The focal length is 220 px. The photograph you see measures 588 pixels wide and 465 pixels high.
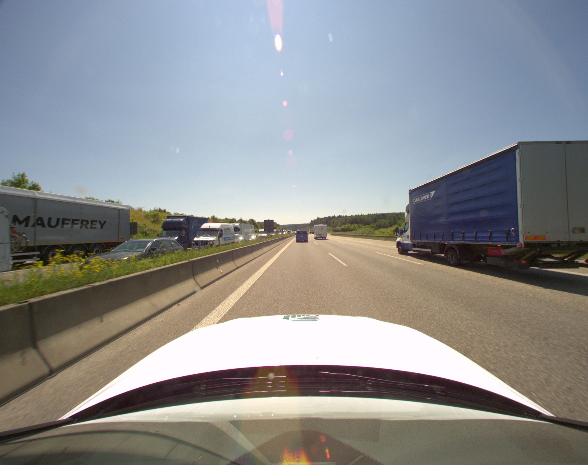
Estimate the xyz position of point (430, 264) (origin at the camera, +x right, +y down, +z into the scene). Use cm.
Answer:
(576, 142, 955)

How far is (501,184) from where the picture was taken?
6.88 metres

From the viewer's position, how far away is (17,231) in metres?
8.21

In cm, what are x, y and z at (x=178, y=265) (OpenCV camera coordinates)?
(-286, 80, 525)

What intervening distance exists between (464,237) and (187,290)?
31.4 ft

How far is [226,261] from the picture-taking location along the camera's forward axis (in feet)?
28.2

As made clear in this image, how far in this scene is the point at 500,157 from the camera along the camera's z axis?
22.6 ft

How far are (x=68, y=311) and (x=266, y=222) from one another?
25.8 metres

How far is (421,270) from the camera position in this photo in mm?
8004

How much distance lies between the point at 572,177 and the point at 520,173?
1.04m

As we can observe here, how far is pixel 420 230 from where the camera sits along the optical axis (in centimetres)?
1162

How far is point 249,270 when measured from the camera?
8661 mm

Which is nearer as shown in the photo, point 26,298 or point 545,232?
point 26,298

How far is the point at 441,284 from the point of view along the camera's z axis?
238 inches

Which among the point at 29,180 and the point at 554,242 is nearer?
the point at 554,242

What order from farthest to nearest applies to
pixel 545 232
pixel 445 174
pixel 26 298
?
pixel 445 174, pixel 545 232, pixel 26 298

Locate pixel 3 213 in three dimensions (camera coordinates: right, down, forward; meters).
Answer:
(-10.49, -0.61, 7.84)

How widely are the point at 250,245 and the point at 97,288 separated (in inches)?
374

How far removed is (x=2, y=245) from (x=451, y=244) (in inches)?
671

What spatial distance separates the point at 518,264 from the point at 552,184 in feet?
8.66

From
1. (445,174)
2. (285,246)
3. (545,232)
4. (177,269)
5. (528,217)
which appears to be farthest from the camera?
(285,246)

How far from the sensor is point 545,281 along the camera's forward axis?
617 centimetres

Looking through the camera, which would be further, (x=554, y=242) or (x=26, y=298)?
(x=554, y=242)
